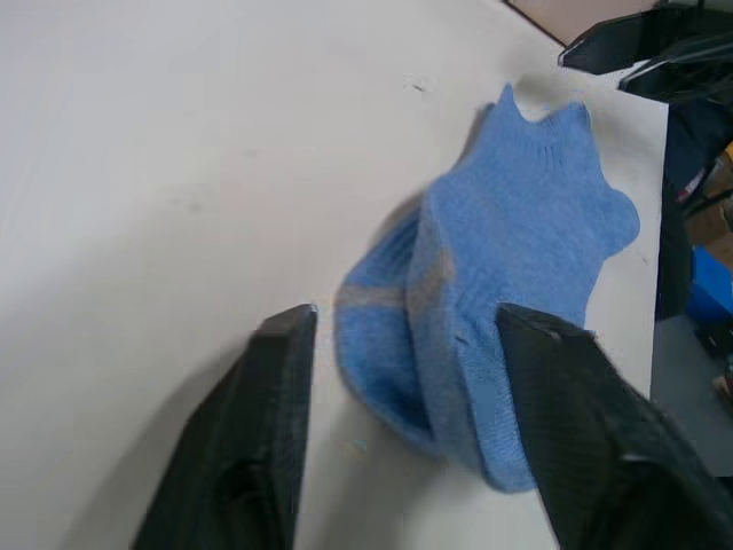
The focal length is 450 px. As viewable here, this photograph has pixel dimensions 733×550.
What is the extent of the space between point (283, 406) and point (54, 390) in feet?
0.18

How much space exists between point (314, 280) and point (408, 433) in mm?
49

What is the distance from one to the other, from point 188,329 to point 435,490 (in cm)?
7.2

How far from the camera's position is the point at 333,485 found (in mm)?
102

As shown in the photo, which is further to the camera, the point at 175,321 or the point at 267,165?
the point at 267,165

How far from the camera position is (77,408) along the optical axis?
0.288 ft

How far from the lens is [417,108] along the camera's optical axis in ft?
0.72

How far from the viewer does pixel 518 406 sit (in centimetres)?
8.8

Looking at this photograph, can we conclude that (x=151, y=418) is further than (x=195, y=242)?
No

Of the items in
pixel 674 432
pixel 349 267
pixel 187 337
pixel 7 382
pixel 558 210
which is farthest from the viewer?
pixel 558 210

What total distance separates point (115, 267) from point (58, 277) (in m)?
0.01

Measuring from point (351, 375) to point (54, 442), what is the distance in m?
0.06

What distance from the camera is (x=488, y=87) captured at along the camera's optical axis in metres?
0.28

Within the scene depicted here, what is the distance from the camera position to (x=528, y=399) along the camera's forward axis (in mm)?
83

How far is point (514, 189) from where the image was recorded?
0.20m

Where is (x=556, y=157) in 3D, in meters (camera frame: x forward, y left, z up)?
(0.234, -0.097, 0.061)

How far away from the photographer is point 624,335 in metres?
0.20

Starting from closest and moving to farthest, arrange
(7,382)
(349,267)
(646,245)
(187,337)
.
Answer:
(7,382), (187,337), (349,267), (646,245)

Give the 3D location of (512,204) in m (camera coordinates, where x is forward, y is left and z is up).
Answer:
(0.193, -0.061, 0.030)

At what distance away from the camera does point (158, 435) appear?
9.2 centimetres

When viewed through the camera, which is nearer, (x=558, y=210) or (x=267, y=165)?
(x=267, y=165)

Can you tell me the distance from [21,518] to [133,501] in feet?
0.06

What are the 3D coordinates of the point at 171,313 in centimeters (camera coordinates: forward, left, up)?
(10.7, 4.7, -0.9)
